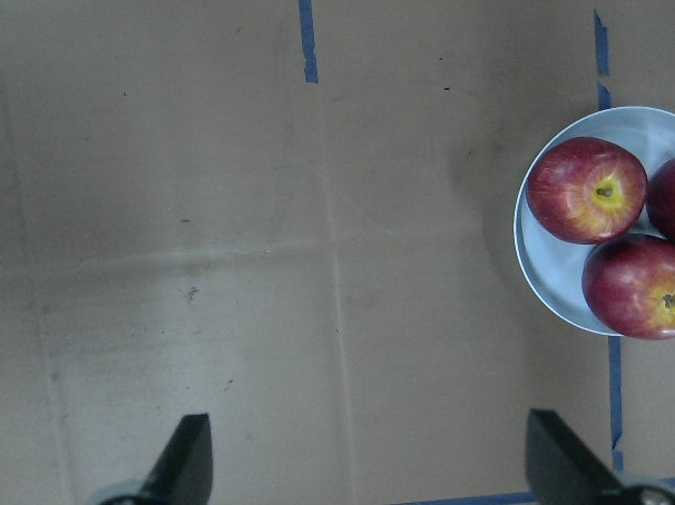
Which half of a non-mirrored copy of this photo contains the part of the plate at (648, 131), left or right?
Right
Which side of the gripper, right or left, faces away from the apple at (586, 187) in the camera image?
Left
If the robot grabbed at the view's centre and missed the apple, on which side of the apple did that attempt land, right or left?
Left
